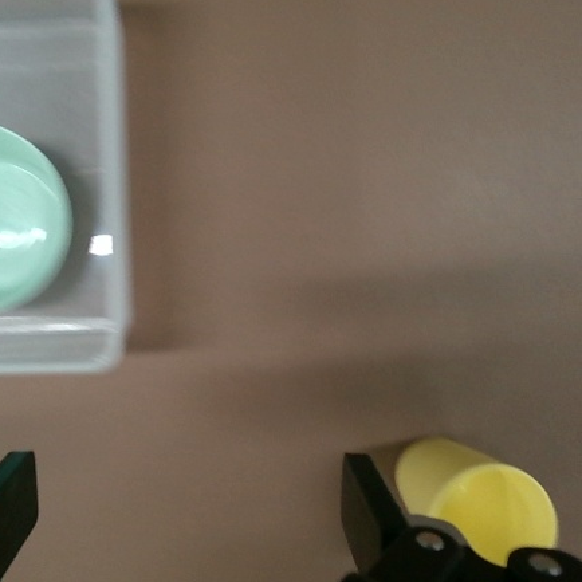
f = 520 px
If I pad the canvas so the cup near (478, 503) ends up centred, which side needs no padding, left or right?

left

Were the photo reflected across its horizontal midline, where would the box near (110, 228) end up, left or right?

left

